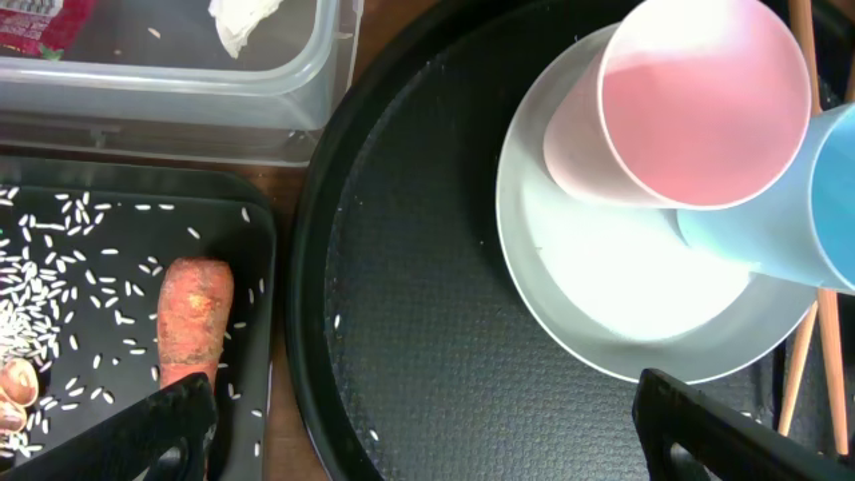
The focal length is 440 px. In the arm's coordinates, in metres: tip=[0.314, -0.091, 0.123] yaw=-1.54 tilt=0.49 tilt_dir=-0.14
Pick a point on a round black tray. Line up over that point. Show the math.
Round black tray: pixel (402, 269)
Where the gripper would land: (402, 311)
Error right in the picture ≈ 0.000 m
Error up in the picture ≈ 0.022 m
Picture right, in the arm's axes = (cos(yaw), sin(yaw)) = (cos(-1.54), sin(-1.54)) = (0.031, -1.000)
Picture up, in the arm's axes = (-sin(yaw), cos(yaw)) = (1.000, 0.031)
Move = error right × picture right + error up × picture up = 0.000 × (0.031, -1.000) + 0.022 × (1.000, 0.031) = (0.022, 0.001) m
Target = tip + move = (0.314, -0.091) + (0.022, 0.001) = (0.336, -0.090) m
Distance to move = √(0.022² + 0.001²) = 0.022 m
Lined up before the move (within 0.02 m)? 0.022 ≥ 0.02, so no
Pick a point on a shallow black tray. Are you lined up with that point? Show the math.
Shallow black tray: pixel (255, 307)
Where the gripper would land: (402, 311)
Error right in the picture ≈ -0.075 m
Error up in the picture ≈ 0.001 m
Picture right, in the arm's axes = (cos(yaw), sin(yaw)) = (cos(-1.54), sin(-1.54)) = (0.031, -1.000)
Picture up, in the arm's axes = (-sin(yaw), cos(yaw)) = (1.000, 0.031)
Move = error right × picture right + error up × picture up = -0.075 × (0.031, -1.000) + 0.001 × (1.000, 0.031) = (-0.001, 0.075) m
Target = tip + move = (0.314, -0.091) + (-0.001, 0.075) = (0.313, -0.016) m
Distance to move = √((-0.001)² + 0.075²) = 0.075 m
Lined up (within 0.02 m)? 0.075 ≥ 0.02, so no
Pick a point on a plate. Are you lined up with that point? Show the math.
Plate: pixel (628, 307)
Where the gripper would land: (402, 311)
Error right in the picture ≈ 0.124 m
Error up in the picture ≈ 0.002 m
Picture right, in the arm's axes = (cos(yaw), sin(yaw)) = (cos(-1.54), sin(-1.54)) = (0.031, -1.000)
Picture up, in the arm's axes = (-sin(yaw), cos(yaw)) = (1.000, 0.031)
Move = error right × picture right + error up × picture up = 0.124 × (0.031, -1.000) + 0.002 × (1.000, 0.031) = (0.006, -0.124) m
Target = tip + move = (0.314, -0.091) + (0.006, -0.124) = (0.320, -0.215) m
Distance to move = √(0.006² + (-0.124)²) = 0.124 m
Lined up (within 0.02 m)? 0.124 ≥ 0.02, so no
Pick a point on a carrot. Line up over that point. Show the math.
Carrot: pixel (194, 321)
Where the gripper would land: (402, 311)
Error right in the picture ≈ -0.093 m
Error up in the picture ≈ -0.001 m
Picture right, in the arm's axes = (cos(yaw), sin(yaw)) = (cos(-1.54), sin(-1.54)) = (0.031, -1.000)
Picture up, in the arm's axes = (-sin(yaw), cos(yaw)) = (1.000, 0.031)
Move = error right × picture right + error up × picture up = -0.093 × (0.031, -1.000) + (-0.001) × (1.000, 0.031) = (-0.004, 0.093) m
Target = tip + move = (0.314, -0.091) + (-0.004, 0.093) = (0.310, 0.002) m
Distance to move = √((-0.004)² + 0.093²) = 0.093 m
Lined up before the move (within 0.02 m)? 0.093 ≥ 0.02, so no
